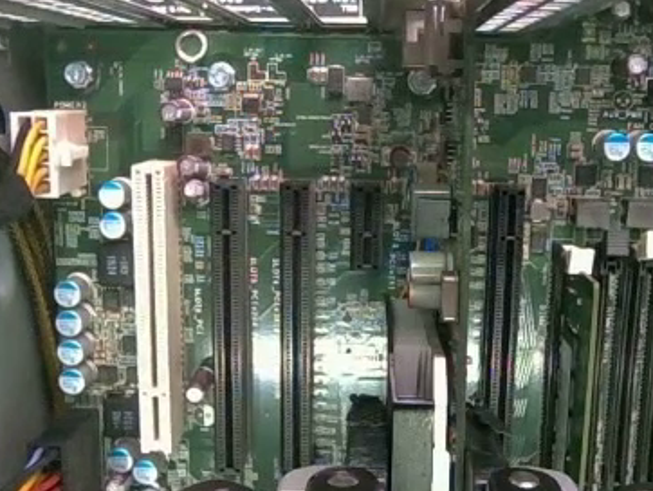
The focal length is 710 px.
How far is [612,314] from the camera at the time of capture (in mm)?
210

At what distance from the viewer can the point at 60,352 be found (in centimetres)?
22.0

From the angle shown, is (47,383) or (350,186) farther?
(47,383)

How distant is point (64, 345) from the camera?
0.220 metres

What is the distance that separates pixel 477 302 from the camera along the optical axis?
0.698 feet

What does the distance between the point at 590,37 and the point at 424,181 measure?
64 mm

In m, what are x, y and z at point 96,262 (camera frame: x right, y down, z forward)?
(-0.069, 0.005, 0.221)

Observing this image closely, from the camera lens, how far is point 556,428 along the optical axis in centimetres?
21.9

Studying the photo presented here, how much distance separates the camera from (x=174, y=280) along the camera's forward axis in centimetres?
21.5

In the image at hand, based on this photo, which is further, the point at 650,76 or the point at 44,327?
the point at 44,327

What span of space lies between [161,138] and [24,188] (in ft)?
0.147

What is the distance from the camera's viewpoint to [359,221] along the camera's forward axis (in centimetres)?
20.9

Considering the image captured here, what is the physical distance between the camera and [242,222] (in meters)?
0.214

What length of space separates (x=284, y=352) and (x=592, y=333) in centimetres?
9.2

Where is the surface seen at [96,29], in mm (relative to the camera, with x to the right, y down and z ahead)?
(-66, -62, 207)

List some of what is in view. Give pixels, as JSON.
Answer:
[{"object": "gpu", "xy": [423, 446]}]

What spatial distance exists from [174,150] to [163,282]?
3.9cm
